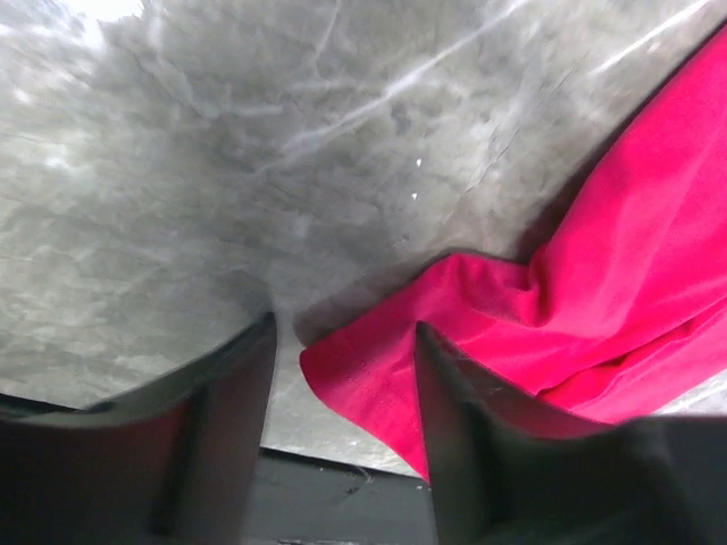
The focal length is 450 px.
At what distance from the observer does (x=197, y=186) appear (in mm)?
114

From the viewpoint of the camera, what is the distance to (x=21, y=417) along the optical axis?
0.487ft

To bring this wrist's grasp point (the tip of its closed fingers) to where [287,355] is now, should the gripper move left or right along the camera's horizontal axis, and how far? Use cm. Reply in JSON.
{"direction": "left", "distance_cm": 2.1}

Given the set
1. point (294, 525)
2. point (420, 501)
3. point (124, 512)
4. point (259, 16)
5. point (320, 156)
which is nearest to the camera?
point (124, 512)

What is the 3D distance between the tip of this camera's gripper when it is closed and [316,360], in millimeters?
19

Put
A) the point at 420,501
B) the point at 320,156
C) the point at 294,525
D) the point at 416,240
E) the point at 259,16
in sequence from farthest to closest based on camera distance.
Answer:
the point at 420,501
the point at 294,525
the point at 416,240
the point at 320,156
the point at 259,16

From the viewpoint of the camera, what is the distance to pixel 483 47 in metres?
0.11

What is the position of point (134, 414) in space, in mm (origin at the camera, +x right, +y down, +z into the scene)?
(-36, 22, 69)

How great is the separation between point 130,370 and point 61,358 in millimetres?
20

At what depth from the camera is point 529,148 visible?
0.430ft

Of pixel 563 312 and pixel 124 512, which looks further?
pixel 563 312

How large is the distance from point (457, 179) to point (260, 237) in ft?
0.20

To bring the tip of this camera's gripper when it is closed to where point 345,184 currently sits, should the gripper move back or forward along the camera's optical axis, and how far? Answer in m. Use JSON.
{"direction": "back", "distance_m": 0.025}

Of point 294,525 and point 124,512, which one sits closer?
point 124,512

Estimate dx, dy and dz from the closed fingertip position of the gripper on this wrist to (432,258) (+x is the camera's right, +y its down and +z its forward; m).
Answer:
(0.030, -0.023, 0.001)

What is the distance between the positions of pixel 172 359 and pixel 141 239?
0.05 m

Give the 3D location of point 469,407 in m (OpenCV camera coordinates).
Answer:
(0.019, 0.023, 0.078)

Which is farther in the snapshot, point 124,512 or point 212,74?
point 212,74

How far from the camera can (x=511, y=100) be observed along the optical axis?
120 millimetres

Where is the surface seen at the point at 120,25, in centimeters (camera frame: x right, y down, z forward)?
(-4.9, -5.1, 8.9)

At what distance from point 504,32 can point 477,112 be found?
20 millimetres

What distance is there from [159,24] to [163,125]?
21mm

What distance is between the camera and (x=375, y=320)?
155mm

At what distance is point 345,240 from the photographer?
0.448 feet

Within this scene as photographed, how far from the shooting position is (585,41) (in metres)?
0.11

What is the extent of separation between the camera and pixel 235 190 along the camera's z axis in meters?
0.12

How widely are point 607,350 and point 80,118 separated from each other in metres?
0.20
